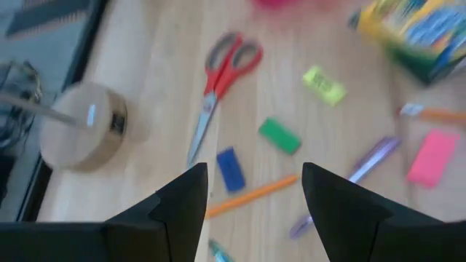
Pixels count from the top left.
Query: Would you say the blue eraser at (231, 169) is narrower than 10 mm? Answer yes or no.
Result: no
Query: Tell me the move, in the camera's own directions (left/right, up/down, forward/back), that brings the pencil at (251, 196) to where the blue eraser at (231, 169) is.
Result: left by 21 mm, up by 26 mm, forward by 17 mm
